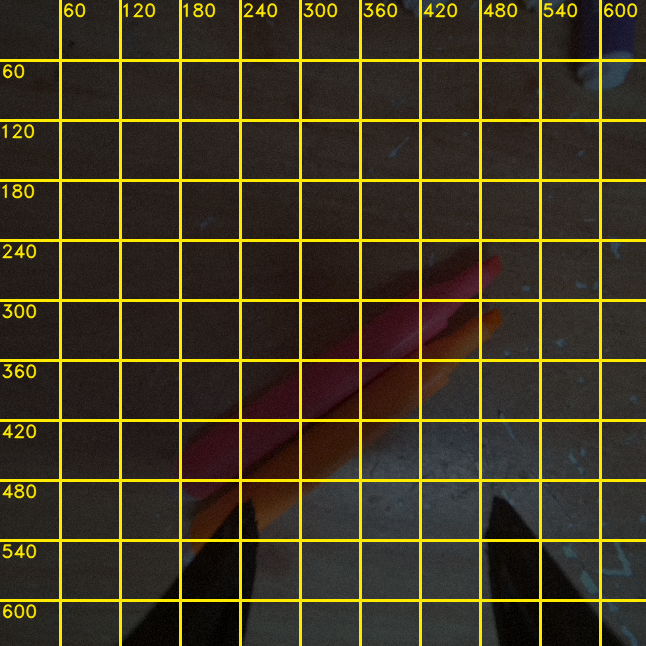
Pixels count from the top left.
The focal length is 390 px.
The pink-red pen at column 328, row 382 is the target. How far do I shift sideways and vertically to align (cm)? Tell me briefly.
You'd go 1.0cm left and 1.1cm up.

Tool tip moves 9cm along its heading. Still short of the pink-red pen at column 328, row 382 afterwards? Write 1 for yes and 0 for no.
0

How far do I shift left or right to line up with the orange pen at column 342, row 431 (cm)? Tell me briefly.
Something like 0.6cm left.

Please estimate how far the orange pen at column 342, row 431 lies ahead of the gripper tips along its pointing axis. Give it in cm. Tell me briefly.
About 3.1cm.

